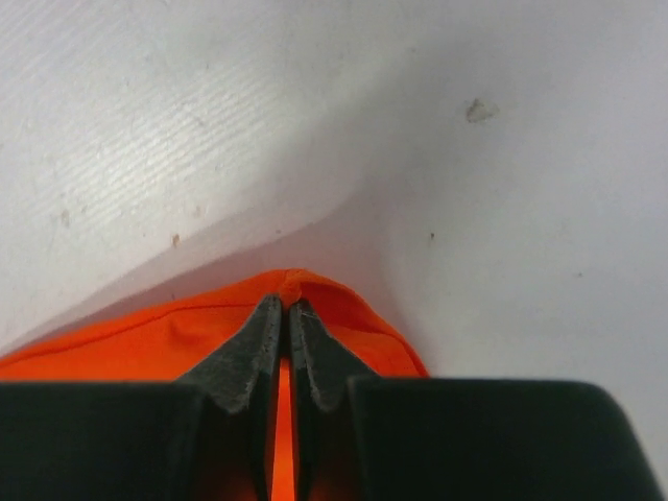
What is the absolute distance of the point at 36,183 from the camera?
16.5 cm

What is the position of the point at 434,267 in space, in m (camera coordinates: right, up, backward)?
(0.041, -0.007, -0.193)

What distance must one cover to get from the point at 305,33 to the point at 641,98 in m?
0.128

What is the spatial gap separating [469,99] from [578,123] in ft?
0.144

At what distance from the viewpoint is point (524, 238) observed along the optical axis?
193mm

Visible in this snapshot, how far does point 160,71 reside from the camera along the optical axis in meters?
0.158

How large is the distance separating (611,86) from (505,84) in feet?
0.131

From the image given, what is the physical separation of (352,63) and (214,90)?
5.1 cm

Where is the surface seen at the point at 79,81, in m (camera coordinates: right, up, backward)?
(-0.092, 0.061, -0.156)

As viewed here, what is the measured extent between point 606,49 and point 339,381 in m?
0.165

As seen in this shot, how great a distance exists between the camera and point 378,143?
0.174 meters

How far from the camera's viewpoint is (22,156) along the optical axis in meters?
0.162

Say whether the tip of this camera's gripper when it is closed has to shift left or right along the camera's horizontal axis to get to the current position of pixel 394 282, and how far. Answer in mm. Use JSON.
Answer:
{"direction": "right", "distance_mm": 41}

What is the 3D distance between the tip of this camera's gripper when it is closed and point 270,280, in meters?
0.038

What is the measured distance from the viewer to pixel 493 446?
0.104 feet

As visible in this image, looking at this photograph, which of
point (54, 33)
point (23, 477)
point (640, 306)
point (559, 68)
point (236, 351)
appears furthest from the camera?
point (640, 306)

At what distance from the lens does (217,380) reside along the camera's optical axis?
0.077 m

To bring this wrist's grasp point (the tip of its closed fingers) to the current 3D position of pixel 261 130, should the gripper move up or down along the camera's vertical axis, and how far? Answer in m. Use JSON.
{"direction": "up", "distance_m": 0.063}

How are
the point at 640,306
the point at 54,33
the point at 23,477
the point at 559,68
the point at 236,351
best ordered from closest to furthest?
the point at 23,477 < the point at 236,351 < the point at 54,33 < the point at 559,68 < the point at 640,306

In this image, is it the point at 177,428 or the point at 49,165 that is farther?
the point at 49,165

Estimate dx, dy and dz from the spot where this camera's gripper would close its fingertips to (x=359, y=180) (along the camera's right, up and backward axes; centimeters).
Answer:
(2.6, 4.5, -3.0)

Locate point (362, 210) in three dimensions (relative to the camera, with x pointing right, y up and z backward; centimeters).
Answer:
(1.1, 1.6, -18.2)

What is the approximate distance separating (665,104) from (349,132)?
0.393ft

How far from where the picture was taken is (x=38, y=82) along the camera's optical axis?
0.154 m

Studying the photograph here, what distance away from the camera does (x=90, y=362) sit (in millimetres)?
190

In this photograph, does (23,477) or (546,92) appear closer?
(23,477)
